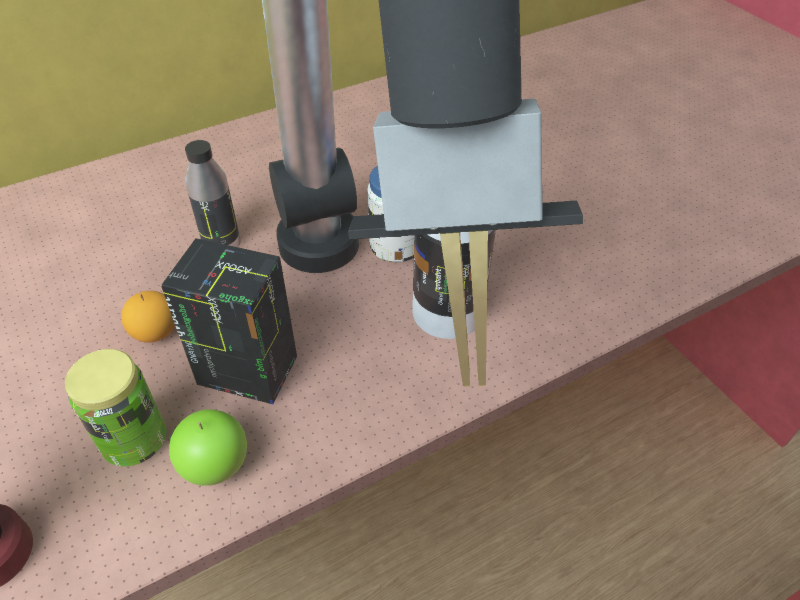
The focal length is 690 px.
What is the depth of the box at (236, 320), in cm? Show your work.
True size ≈ 11.4 cm
Endpoints: (178, 331), (289, 311)
Apparent size = sqrt((289 - 178)^2 + (331 - 311)^2) = 113 px
Depth = focal length * true size / apparent size = 690 * 11.4 / 113 = 69.6 cm
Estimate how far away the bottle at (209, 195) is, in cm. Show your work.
True size ≈ 4.8 cm
Endpoints: (190, 200), (229, 190)
Apparent size = sqrt((229 - 190)^2 + (200 - 190)^2) = 40 px
Depth = focal length * true size / apparent size = 690 * 4.8 / 40 = 82.8 cm
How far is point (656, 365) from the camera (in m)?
1.935
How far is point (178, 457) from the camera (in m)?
0.657
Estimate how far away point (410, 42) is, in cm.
33.4
